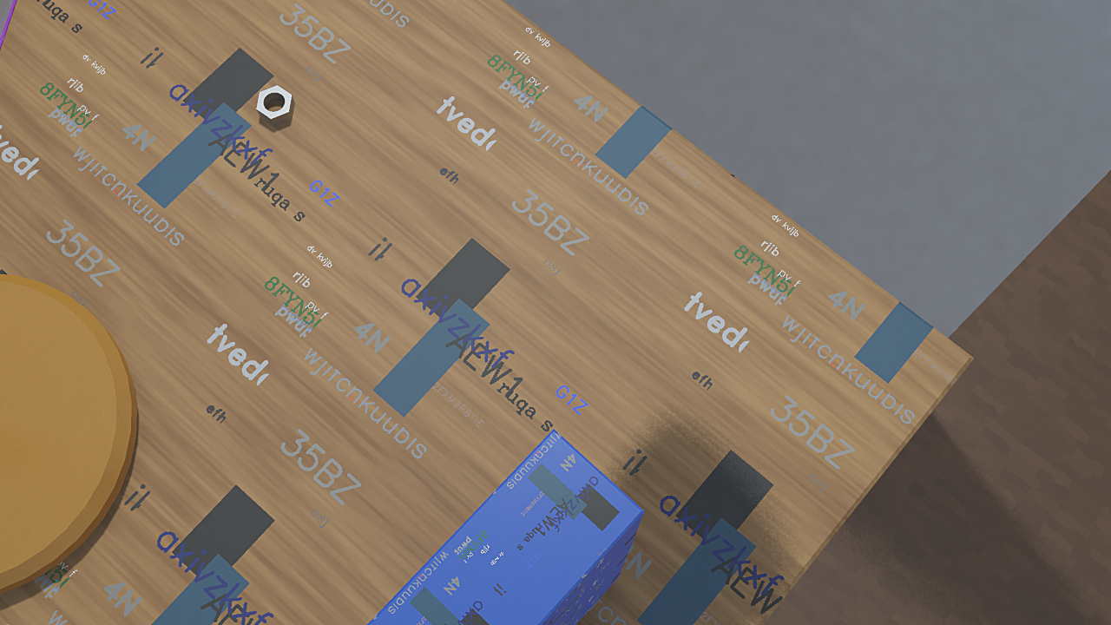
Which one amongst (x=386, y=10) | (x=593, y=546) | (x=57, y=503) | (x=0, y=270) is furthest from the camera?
(x=386, y=10)

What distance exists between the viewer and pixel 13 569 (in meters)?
0.545

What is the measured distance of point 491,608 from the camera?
0.394m

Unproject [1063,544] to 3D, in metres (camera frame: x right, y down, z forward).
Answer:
(0.573, 0.262, 1.442)

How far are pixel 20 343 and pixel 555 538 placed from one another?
0.305 m

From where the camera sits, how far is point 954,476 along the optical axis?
1467 millimetres

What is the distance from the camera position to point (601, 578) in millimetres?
472

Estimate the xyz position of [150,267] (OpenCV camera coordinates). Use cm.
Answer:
(-19.3, -2.1, 60.8)

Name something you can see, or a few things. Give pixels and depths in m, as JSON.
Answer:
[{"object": "nut", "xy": [272, 97], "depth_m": 0.633}]

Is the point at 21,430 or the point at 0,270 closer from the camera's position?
the point at 21,430

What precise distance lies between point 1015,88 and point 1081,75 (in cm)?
6.3

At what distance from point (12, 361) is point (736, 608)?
0.341 meters

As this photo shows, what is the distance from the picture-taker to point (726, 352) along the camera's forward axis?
59.6cm

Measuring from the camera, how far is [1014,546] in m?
1.441

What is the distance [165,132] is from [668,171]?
24.9 centimetres

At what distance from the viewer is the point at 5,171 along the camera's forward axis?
62.4 cm

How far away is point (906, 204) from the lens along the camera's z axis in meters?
1.154

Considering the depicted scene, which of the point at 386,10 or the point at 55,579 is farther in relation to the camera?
the point at 386,10
